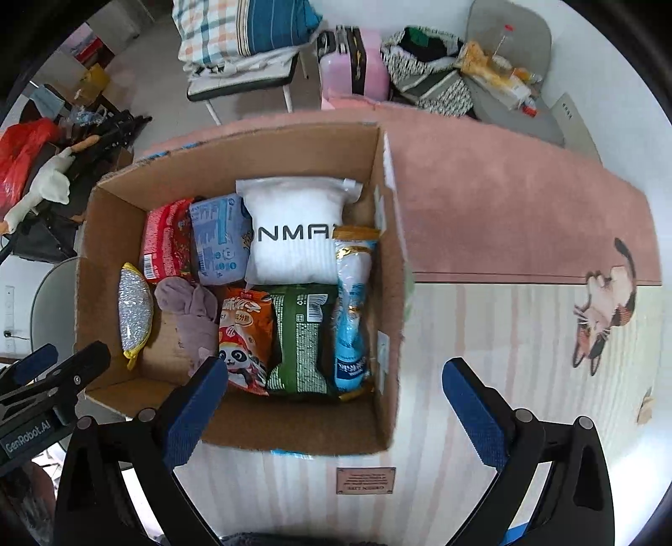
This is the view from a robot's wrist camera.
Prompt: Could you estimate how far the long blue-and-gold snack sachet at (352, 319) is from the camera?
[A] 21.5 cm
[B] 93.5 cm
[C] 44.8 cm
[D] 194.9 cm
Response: A

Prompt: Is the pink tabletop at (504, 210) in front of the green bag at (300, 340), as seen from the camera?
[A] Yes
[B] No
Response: B

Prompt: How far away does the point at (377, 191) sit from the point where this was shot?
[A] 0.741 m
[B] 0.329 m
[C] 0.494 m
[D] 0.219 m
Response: D

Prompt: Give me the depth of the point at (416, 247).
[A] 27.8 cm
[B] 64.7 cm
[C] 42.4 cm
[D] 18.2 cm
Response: A

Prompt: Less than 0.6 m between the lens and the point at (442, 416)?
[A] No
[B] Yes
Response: B

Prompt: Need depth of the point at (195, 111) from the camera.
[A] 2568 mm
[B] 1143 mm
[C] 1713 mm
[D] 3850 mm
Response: B

